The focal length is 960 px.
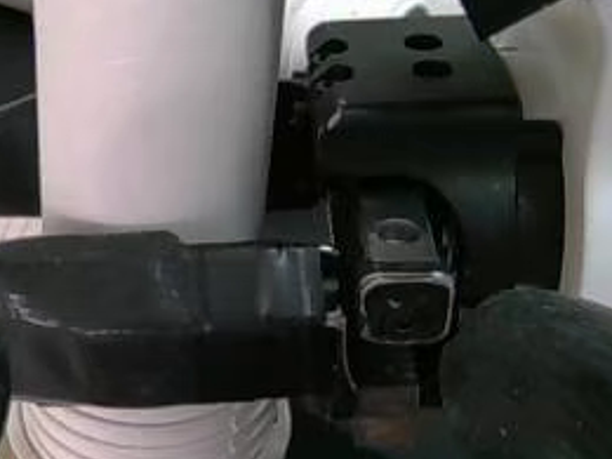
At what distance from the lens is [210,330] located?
4.62 inches

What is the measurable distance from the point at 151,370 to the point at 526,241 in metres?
0.053

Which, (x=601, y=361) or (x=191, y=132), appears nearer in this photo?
(x=601, y=361)

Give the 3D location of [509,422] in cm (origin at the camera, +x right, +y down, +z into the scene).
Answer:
(1.9, 1.8, 9.2)

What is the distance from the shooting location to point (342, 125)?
0.433 feet

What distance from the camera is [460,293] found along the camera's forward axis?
13.1 cm

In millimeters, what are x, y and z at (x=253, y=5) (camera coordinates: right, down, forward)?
(-7, -29, 125)

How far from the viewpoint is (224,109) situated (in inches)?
5.05

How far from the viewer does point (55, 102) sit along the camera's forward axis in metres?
0.128

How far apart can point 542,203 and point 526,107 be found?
0.52 inches

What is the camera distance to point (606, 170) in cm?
12.9

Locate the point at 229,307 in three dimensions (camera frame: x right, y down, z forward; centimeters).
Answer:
(-0.9, 1.0, 11.9)

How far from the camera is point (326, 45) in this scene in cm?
15.2

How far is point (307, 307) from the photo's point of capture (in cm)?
12.1

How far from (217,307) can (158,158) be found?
0.023 m

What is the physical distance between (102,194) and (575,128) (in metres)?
0.062

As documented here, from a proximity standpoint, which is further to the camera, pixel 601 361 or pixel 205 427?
pixel 205 427

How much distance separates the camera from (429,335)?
0.408 feet
